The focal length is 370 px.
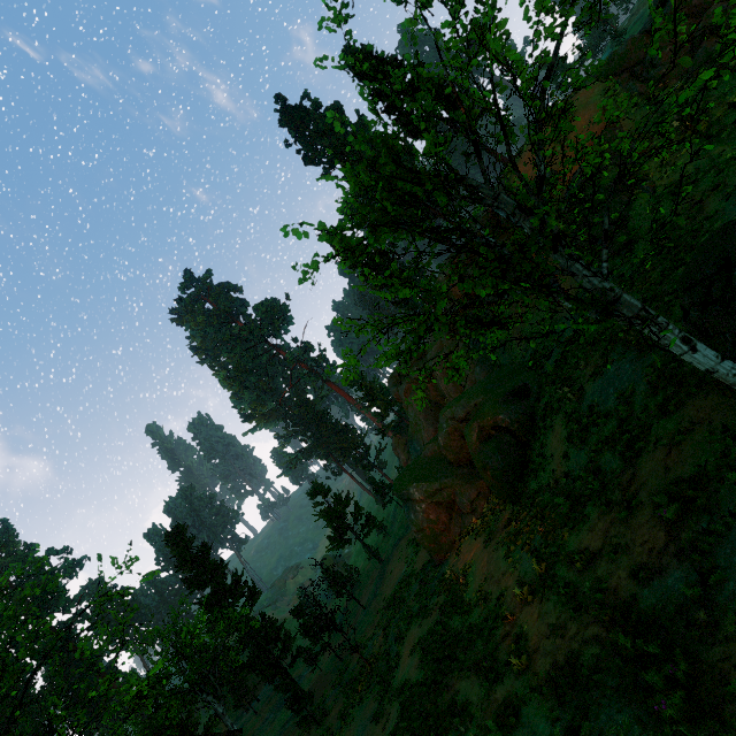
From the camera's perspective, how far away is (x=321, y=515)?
41156 millimetres

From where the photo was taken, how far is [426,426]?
33.6 metres

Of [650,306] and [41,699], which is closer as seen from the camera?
[650,306]

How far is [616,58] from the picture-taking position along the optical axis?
1792cm

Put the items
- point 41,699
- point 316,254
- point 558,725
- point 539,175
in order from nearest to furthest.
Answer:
point 539,175 < point 316,254 < point 558,725 < point 41,699

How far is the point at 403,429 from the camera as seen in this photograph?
222 feet

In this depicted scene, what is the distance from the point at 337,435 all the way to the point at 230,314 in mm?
34252

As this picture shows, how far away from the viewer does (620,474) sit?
33.5 ft

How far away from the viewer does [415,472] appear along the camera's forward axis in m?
25.5

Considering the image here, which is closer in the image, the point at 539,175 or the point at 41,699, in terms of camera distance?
the point at 539,175

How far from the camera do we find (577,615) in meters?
9.08

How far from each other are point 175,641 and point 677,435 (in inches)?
1554

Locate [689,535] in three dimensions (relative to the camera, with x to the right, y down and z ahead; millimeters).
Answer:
(6442, 3353, 7375)

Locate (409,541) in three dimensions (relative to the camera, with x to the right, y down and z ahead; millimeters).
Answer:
(3889, 16035, 34094)

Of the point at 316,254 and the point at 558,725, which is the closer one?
the point at 316,254

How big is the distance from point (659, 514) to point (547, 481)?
7005mm

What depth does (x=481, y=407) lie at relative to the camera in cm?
2095

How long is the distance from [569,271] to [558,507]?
1010cm

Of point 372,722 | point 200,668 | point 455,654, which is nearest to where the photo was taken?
point 455,654

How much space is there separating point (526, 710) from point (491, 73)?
12.7m

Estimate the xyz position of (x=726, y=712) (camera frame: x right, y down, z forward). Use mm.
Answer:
(5149, 4950, 5289)

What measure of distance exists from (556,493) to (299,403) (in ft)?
194

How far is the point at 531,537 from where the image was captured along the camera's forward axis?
13.8 m
